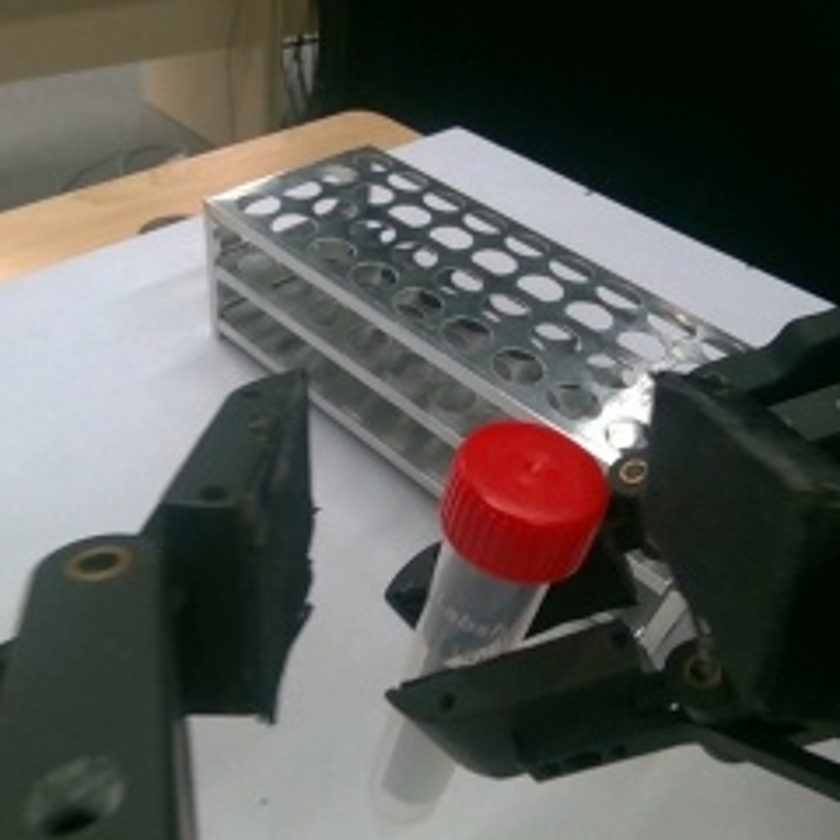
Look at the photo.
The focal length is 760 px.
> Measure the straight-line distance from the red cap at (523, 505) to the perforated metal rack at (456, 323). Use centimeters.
19 centimetres
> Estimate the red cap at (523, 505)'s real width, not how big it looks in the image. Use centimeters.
2 centimetres
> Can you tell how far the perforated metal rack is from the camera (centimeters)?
28 centimetres
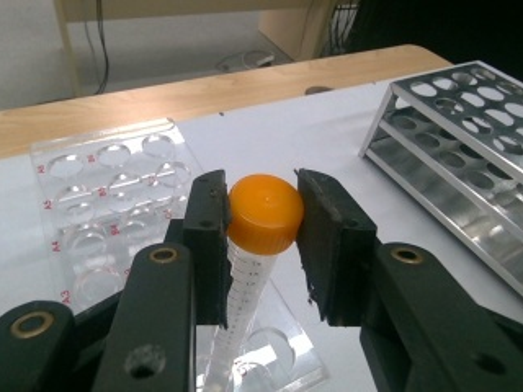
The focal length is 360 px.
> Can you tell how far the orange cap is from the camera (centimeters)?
9 centimetres
